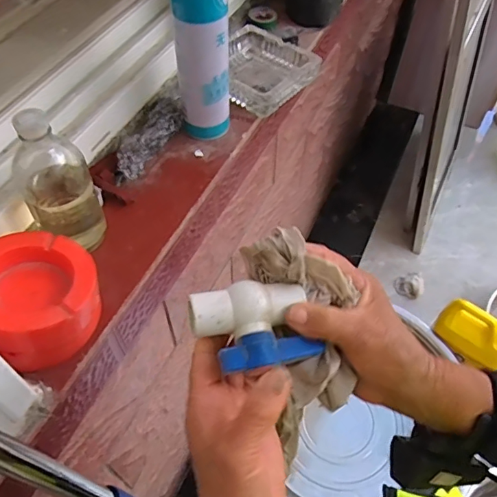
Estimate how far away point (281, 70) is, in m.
0.71
